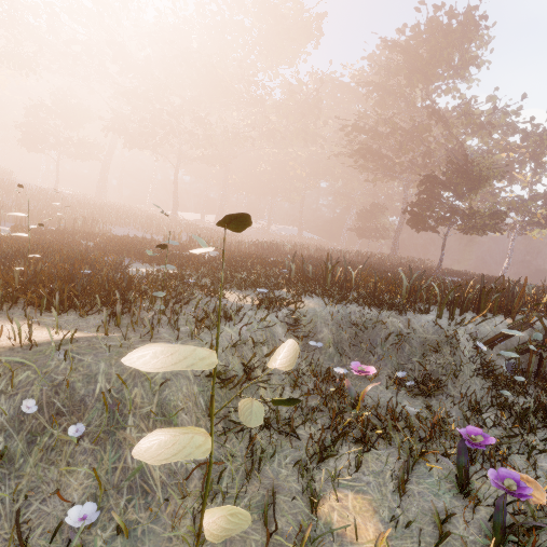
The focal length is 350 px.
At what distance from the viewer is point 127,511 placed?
2.90 metres

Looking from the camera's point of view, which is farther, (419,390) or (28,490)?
(419,390)

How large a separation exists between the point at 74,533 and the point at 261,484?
1.68 meters

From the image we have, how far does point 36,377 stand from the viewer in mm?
3211

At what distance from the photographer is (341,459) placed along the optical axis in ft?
13.4

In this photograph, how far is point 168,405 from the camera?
351cm

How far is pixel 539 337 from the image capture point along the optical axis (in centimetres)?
565

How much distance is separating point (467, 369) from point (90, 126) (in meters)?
71.5

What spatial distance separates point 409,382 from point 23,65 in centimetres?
4927

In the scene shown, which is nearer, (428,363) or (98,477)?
(98,477)

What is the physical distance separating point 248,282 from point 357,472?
588cm

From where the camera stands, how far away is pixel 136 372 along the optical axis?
354 cm

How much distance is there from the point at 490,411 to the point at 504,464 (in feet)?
4.58

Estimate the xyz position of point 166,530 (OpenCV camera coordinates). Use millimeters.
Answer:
(-889, 2146, 2871)

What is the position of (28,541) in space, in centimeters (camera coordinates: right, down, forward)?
(-179, 196, 253)

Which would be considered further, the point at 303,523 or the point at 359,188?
the point at 359,188

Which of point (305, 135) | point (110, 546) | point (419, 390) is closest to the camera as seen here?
point (110, 546)

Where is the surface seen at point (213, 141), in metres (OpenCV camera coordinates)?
(-7.78, -17.01, 45.04)

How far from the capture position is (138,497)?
9.83 feet

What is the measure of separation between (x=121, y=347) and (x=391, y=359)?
5.02m

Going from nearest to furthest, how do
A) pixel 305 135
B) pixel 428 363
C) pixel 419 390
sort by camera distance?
pixel 419 390
pixel 428 363
pixel 305 135

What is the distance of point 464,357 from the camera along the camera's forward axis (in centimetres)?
663

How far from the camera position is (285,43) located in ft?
169
